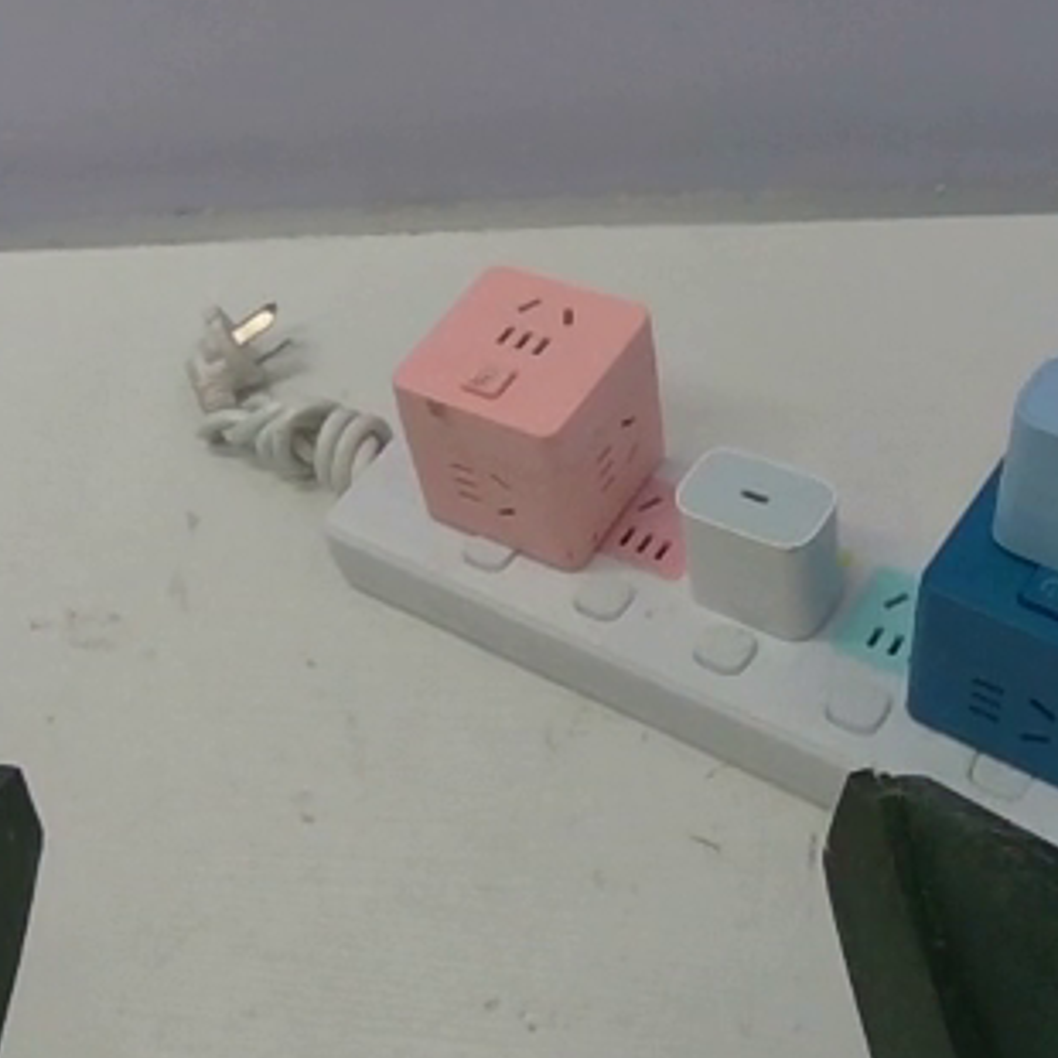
Q1. A list of the two items meant to run from right to left was accidentally written left to right. Which item heads that mistaken list, the dark blue cube at 1046,656 or the pink cube at 534,373?
A1. the pink cube

Q2. Rotate the picture 270 degrees clockwise. Does the dark blue cube at 1046,656 end up above or below the pink cube at 534,373?
A2. above

